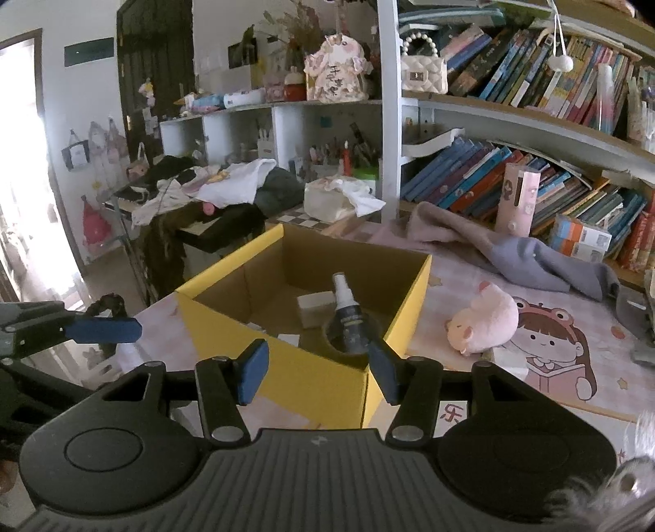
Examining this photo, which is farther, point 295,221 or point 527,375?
point 295,221

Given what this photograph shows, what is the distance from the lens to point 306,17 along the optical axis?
72.3 centimetres

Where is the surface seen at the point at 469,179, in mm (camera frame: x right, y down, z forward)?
(374, -227, 656)

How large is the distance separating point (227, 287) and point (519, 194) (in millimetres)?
584

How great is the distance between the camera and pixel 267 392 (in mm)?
335

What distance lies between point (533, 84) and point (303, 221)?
63.2cm

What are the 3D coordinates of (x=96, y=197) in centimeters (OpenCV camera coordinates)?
(-185.2, -63.5, 203.2)

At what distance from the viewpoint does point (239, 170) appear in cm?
85.6

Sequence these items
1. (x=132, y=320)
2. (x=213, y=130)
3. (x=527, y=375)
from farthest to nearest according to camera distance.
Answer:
(x=213, y=130) → (x=527, y=375) → (x=132, y=320)

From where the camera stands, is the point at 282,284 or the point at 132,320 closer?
the point at 132,320

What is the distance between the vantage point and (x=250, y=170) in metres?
0.82

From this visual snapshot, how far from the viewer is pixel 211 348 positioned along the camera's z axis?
35.5 cm

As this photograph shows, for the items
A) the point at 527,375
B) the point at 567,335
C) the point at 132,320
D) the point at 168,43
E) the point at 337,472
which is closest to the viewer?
the point at 337,472

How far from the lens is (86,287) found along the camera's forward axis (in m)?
2.02

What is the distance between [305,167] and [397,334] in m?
0.86

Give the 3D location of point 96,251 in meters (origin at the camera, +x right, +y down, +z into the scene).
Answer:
(-1.924, -0.180, 2.169)

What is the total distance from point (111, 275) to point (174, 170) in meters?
1.61

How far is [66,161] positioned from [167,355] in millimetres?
2414

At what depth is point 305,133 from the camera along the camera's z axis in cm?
102.2

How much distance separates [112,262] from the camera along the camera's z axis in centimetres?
221.3

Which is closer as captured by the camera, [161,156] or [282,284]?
[282,284]

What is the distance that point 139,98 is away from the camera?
174.3cm

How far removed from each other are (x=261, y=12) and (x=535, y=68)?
106.8cm
